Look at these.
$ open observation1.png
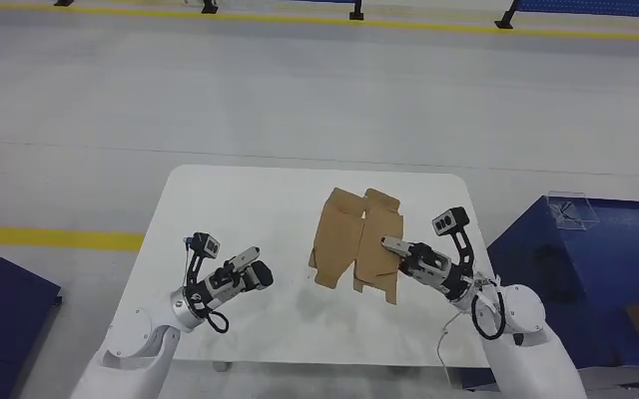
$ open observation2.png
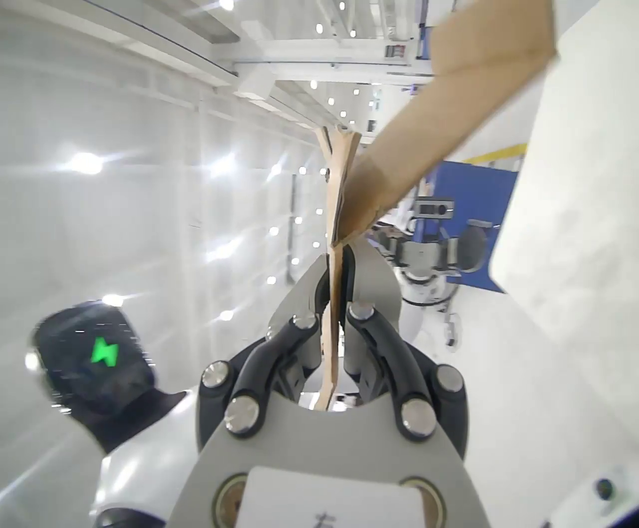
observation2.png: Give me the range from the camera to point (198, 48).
3.47 metres
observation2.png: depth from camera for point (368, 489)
0.04 metres
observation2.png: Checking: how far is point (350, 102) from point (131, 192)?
6.19 metres
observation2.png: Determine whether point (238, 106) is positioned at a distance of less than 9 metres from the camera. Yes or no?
Yes
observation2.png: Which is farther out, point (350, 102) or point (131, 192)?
Point (350, 102)
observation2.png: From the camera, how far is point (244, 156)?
4.85 metres
